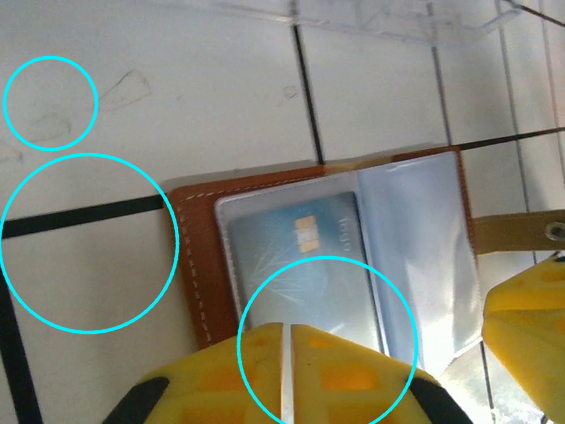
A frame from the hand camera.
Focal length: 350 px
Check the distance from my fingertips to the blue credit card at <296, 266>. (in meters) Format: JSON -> {"value_m": 0.024}
